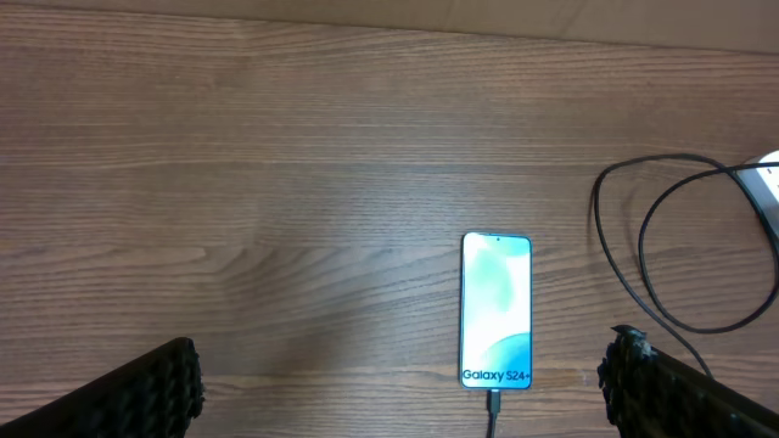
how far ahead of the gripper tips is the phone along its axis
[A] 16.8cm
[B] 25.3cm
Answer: [B]
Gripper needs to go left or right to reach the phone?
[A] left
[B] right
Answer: [B]
